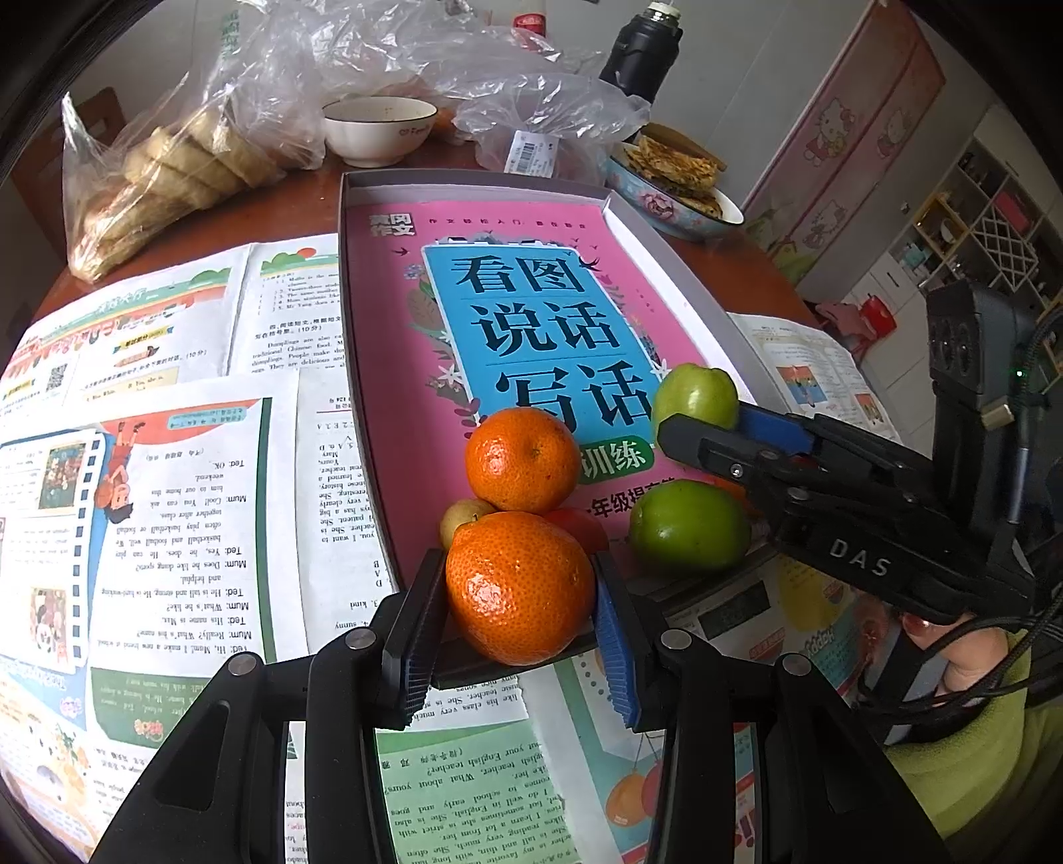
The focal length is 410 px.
Starting from the white bowl seen at column 367, row 130, which way in the image do you go to reach the orange seen at column 518, row 574: up or down?
Down
Estimate the width of the orange seen at column 518, row 574: is it below 54 mm? True or false?
True
Moving the orange seen at column 518, row 574 so it sits at the white bowl seen at column 367, row 130: farther from the camera, or closer to the camera?
Farther
Horizontally speaking, does the white bowl seen at column 367, row 130 need to move left or right to be in the middle of the image?
Right
